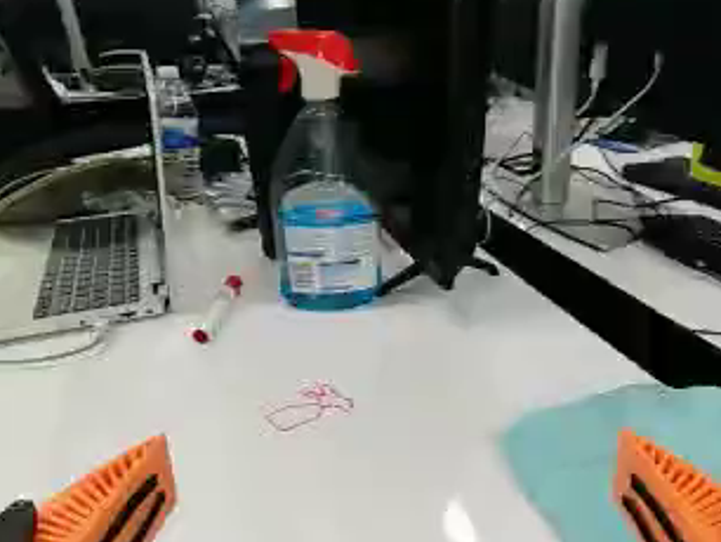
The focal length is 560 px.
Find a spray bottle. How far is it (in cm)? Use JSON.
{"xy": [321, 215], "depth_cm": 55.4}
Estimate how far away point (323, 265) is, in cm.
57.9
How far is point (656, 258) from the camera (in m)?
0.717
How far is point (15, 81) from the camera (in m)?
1.174
